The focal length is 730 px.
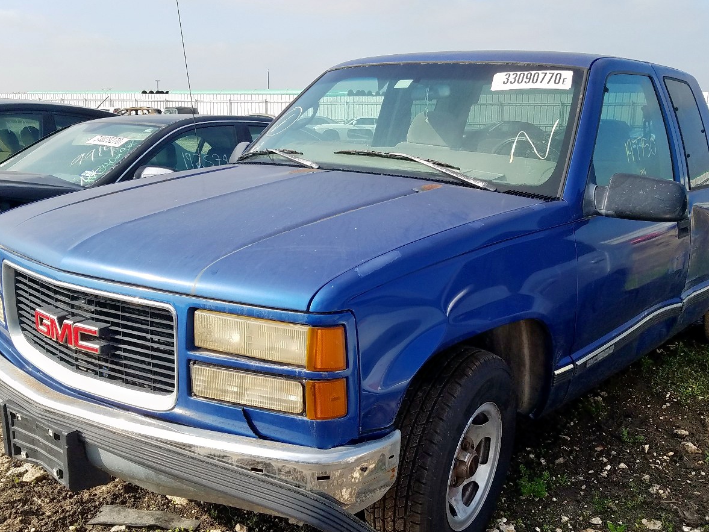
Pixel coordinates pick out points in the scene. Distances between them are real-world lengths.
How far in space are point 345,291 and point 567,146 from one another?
1.47 m

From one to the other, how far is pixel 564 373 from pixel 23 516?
226 centimetres

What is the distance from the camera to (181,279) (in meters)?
2.08

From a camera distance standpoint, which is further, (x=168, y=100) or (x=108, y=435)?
(x=168, y=100)

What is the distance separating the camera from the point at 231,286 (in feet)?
6.61

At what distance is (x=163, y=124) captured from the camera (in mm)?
5380

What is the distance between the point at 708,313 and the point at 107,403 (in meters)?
4.31

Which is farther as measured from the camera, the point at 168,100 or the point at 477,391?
the point at 168,100

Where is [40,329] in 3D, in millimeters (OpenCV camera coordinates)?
(-1080, 220, 2515)

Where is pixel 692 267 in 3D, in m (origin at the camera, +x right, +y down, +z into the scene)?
(1.82, 0.01, 3.93)

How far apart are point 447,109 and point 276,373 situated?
5.76ft

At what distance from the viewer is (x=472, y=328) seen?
2361 millimetres

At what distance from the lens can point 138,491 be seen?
313 cm

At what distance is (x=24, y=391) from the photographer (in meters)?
2.42

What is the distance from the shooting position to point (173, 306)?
2076 mm

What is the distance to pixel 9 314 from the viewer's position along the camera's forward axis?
108 inches

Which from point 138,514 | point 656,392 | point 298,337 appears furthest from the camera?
point 656,392

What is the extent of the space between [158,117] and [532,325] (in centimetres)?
378

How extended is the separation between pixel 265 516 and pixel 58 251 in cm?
136

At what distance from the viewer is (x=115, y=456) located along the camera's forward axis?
7.16ft

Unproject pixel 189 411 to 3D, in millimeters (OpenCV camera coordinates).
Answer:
(-482, 424, 2120)

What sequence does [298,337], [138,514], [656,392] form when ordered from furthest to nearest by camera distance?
[656,392], [138,514], [298,337]

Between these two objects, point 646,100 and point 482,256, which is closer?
point 482,256
